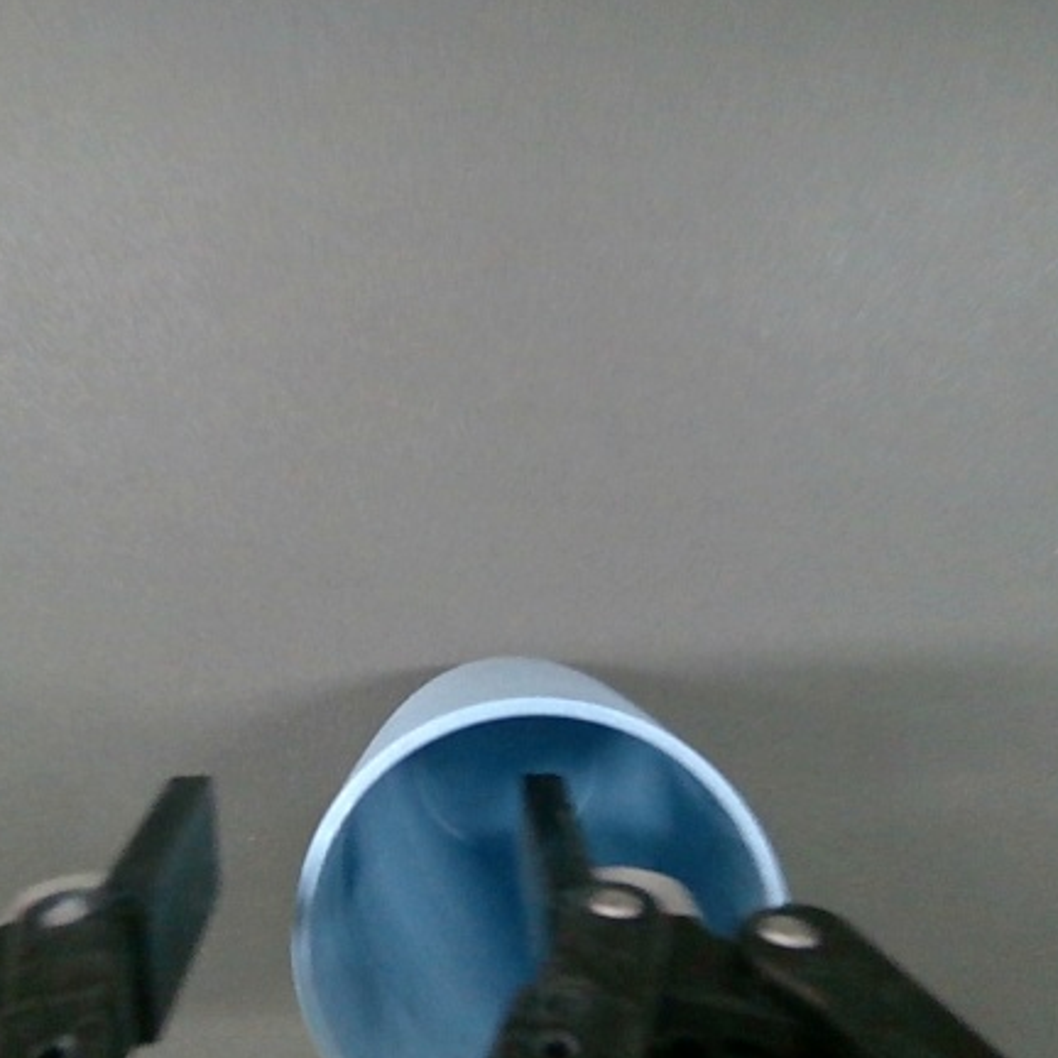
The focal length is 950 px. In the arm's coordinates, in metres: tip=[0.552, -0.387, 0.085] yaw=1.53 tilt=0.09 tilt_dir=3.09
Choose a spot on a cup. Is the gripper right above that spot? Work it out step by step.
Cup: pixel (420, 900)
Where the gripper would land: (380, 784)
Offset right in the image ≈ 0.008 m
Offset up in the image ≈ -0.020 m
Image right, in the arm's axes = (cos(yaw), sin(yaw)) = (cos(1.53), sin(1.53)) = (0.041, 0.999)
Image up, in the arm's axes = (-sin(yaw), cos(yaw)) = (-0.999, 0.041)
Move = offset right × image right + offset up × image up = 0.008 × (0.041, 0.999) + (-0.020) × (-0.999, 0.041) = (0.020, 0.007) m
New position = tip + move = (0.552, -0.387) + (0.020, 0.007) = (0.572, -0.380) m
Length of the move = √(0.020² + 0.007²) = 0.021 m
Lined up (within 0.02 m)? 0.021 ≥ 0.02, so no
